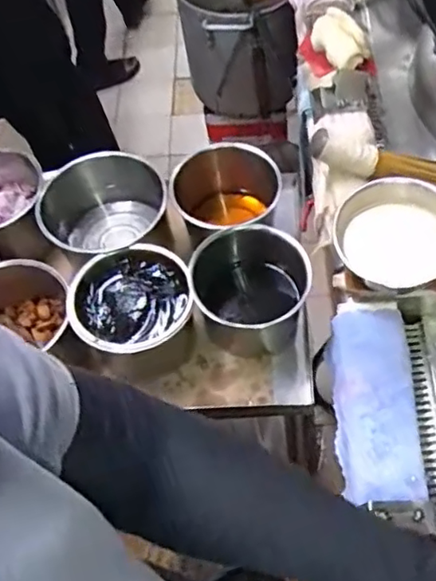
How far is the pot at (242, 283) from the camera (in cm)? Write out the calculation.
Edge pixels: (191, 276), (309, 276)
True size: about 16.7 cm
Size in pixels = 309 - 191 = 118 px
Focal length: about 580 px
Depth = focal length * true size / size in pixels = 580 * 16.7 / 118 = 82.1 cm
